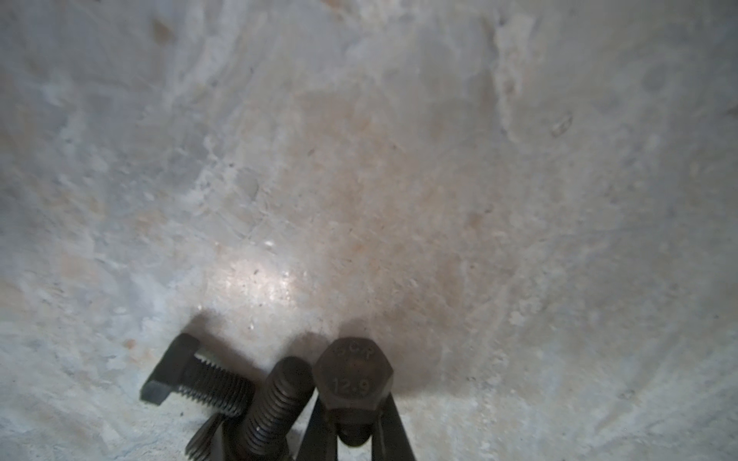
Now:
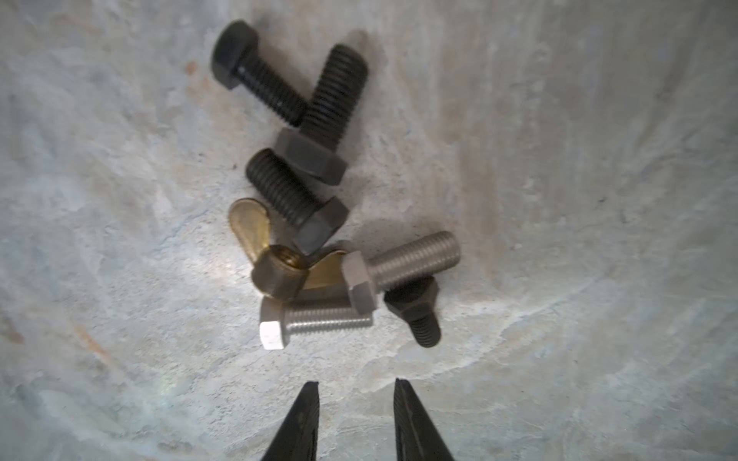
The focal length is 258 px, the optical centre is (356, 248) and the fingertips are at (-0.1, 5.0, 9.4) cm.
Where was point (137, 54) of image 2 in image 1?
[72, 330]
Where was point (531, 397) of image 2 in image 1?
out of view
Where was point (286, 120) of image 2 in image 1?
[228, 410]
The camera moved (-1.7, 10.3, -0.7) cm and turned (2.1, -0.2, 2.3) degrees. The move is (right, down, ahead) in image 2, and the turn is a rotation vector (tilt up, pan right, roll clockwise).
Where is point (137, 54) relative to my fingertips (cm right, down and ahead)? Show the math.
In image 1: (72, 330)
Lens distortion: small
With the camera's turn undone = (72, 330) rotated by (-2.1, 0.2, -2.3) degrees = (74, 352)
Parallax in y = 352 − 54 = 298 px
Pixels from centre = 352 − 248 = 104 px
Depth = (focal length × move down − pixels from centre × move ahead) ÷ parallax = (258 × 10.3 − 104 × (-0.7)) ÷ 298 = (2657.4 − (-72.8)) ÷ 298 = 2730.2 ÷ 298 = 9.2 cm
Right of the camera ≈ -7.7 cm
Down from the camera ≈ -6.5 cm
Offset = (right, down, depth) − fingertips = (-7.7, -6.5, 9.2) − (-0.1, 5.0, 9.4) = (-7.6, -11.5, -0.2) cm
Is that point where the fingertips would close? no
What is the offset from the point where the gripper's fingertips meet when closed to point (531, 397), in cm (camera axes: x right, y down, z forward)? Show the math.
In image 1: out of view, so can't triangulate
Estimated depth ≈ 14.9 cm
Right of the camera ≈ 10.2 cm
Down from the camera ≈ 8.0 cm
Offset = (right, down, depth) − fingertips = (10.2, 8.0, 14.9) − (-0.1, 5.0, 9.4) = (10.3, 3.0, 5.5) cm
Is that point where the fingertips would close? no
